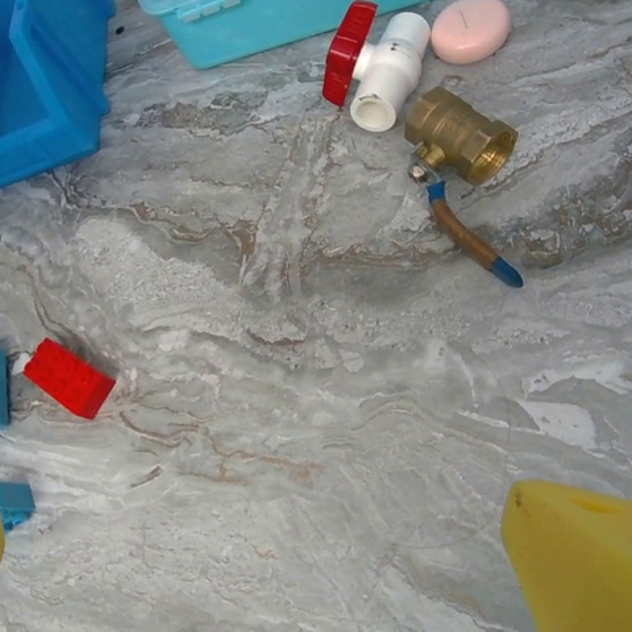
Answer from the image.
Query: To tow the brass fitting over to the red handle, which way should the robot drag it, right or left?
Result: Left.
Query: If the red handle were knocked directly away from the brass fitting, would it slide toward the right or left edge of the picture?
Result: Left.
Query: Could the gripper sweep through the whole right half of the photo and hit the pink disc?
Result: Yes.
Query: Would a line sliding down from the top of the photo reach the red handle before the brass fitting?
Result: Yes.
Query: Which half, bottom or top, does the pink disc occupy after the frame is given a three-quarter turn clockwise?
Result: Top.
